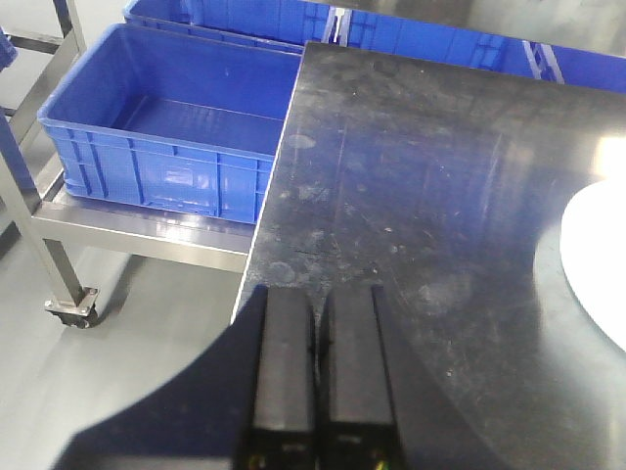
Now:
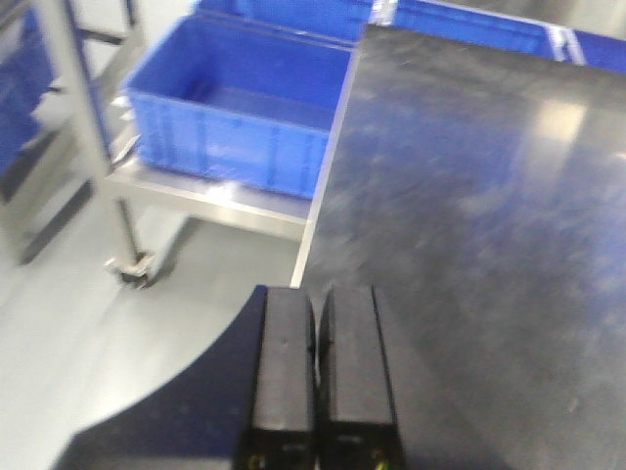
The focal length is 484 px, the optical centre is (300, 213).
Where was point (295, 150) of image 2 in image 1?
[244, 177]
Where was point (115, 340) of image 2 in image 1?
[61, 387]
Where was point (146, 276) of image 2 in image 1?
[90, 316]
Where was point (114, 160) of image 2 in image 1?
[42, 194]
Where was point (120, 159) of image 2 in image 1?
[49, 193]
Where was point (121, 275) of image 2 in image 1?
[64, 316]
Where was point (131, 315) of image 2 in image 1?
[78, 357]
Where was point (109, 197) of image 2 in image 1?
[39, 236]
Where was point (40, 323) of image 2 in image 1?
out of view
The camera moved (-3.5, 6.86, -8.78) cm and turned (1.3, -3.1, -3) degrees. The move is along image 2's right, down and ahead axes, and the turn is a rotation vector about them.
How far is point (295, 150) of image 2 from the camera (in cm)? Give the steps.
Same point in image 1: (244, 177)
Lens distortion: small
Without the rotation = (244, 177) rotated by (-1.3, 3.1, 3) degrees = (272, 186)
Shift in y = 186 − 150 = 36 px
Pixels from centre = 186 − 213 = -27 px
Depth = (focal length × move down − pixels from centre × move ahead) / shift = (484 × 6.86 − (-27) × (-8.78)) / 36 = (3320.24 − 237.06) / 36 = 3083.18 / 36 = 85.6 cm
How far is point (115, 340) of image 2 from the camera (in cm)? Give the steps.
Same point in image 1: (61, 387)
Lens distortion: small
Without the rotation = (61, 387) rotated by (-1.3, 3.1, 3) degrees = (82, 383)
Shift in y = 383 − 340 = 43 px
Pixels from centre = 383 − 213 = 170 px
Depth = (focal length × move down − pixels from centre × move ahead) / shift = (484 × 6.86 − 170 × (-8.78)) / 43 = (3320.24 − (-1492.6)) / 43 = 4812.84 / 43 = 111.9 cm
